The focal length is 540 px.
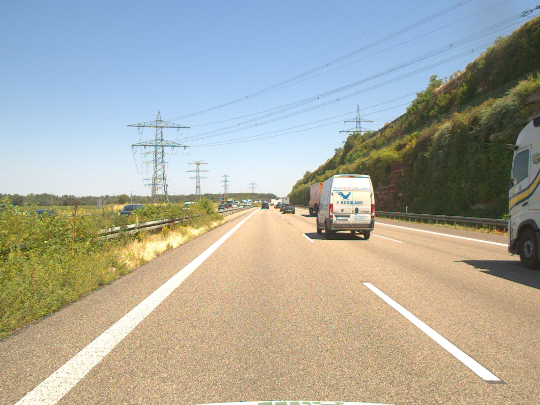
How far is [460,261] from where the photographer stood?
48.5ft

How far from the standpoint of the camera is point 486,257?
1584cm

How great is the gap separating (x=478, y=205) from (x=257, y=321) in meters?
37.9

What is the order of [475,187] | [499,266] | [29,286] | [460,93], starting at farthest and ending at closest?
[460,93], [475,187], [499,266], [29,286]

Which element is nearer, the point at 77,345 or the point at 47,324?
the point at 77,345

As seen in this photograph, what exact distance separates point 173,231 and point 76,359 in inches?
758

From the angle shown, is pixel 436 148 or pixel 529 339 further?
pixel 436 148

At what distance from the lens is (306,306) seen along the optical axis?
317 inches

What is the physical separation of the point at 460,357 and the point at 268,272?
669 cm

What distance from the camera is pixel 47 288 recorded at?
7750 millimetres

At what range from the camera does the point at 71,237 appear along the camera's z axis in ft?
38.2

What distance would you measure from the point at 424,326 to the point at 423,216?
39.5 metres

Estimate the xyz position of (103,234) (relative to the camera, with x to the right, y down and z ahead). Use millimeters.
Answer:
(-4066, 733, 13347)

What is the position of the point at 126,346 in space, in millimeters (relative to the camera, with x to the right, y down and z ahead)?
(-1512, 1441, 5736)

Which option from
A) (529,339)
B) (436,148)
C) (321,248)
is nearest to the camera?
(529,339)

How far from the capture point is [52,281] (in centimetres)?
821

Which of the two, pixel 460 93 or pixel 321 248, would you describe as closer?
pixel 321 248

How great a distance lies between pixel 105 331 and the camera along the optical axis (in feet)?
20.7

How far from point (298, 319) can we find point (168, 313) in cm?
177

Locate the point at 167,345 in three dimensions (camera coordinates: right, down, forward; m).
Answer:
(-1.08, 1.44, 5.77)

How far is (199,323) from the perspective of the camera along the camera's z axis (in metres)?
6.83

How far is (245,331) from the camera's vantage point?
645 centimetres

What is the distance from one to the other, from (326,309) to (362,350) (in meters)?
2.14
